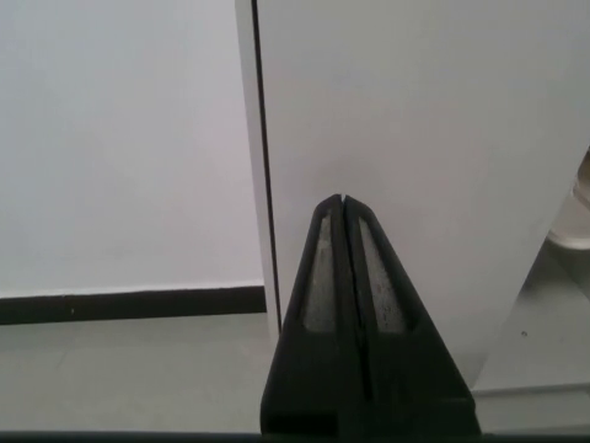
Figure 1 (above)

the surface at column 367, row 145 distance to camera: 25.6 cm.
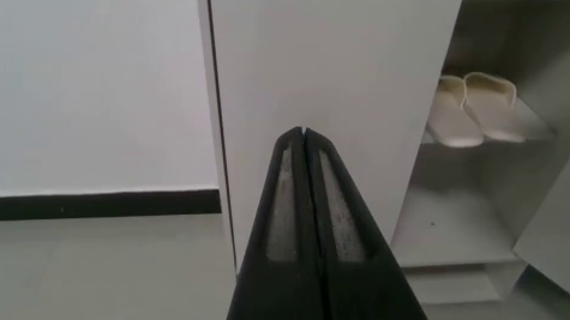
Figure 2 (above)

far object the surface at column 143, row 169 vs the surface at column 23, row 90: The surface at column 143, row 169.
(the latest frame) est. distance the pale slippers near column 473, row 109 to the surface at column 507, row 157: 15.3 cm.
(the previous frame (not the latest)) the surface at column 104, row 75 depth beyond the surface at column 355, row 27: 27.0 cm.
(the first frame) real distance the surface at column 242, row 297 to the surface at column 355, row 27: 55.8 cm.
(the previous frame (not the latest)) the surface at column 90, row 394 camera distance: 63.8 cm.
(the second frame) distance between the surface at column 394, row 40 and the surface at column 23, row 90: 61.0 cm.
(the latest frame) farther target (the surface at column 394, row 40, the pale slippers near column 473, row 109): The pale slippers near column 473, row 109.
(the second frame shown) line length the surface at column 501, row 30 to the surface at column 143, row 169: 68.5 cm.
